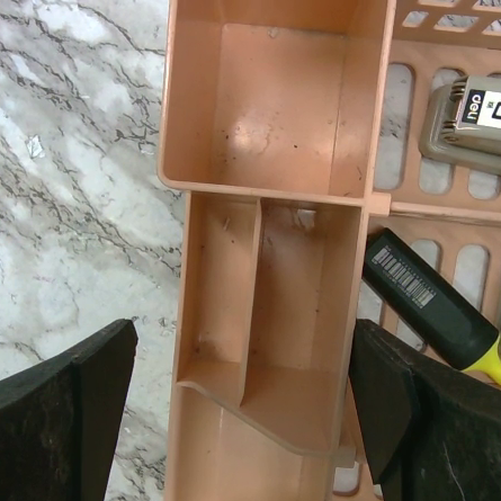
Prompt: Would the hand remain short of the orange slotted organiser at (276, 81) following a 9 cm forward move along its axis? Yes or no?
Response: yes

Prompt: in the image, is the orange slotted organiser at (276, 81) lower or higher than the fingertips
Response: higher

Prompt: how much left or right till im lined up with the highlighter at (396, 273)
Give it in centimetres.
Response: right 7.0 cm

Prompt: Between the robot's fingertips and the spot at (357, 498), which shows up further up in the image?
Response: the robot's fingertips

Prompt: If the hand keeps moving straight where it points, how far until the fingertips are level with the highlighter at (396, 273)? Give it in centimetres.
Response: 4.7 cm

